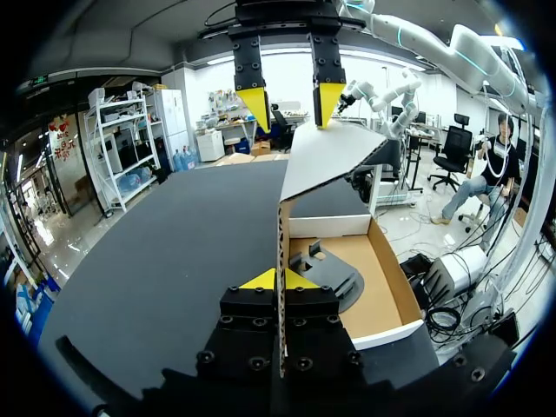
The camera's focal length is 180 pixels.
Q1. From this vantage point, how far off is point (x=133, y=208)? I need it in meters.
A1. 0.469 m

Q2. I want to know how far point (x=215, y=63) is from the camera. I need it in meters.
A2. 3.679 m

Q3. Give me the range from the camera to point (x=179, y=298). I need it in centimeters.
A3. 20.2 cm

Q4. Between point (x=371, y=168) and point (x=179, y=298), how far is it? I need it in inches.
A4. 73.3 in

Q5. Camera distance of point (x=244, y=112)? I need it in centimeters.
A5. 437.5 cm

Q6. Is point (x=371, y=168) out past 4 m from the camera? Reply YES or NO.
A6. NO

